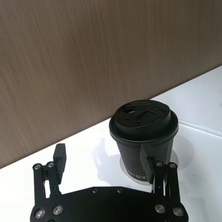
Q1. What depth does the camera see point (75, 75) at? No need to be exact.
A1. 36cm

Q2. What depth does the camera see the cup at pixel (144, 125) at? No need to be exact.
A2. 21cm

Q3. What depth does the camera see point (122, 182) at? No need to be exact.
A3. 28cm

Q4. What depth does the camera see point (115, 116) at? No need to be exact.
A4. 22cm

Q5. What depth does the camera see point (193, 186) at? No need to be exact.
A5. 25cm

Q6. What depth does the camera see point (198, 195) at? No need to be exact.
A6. 24cm

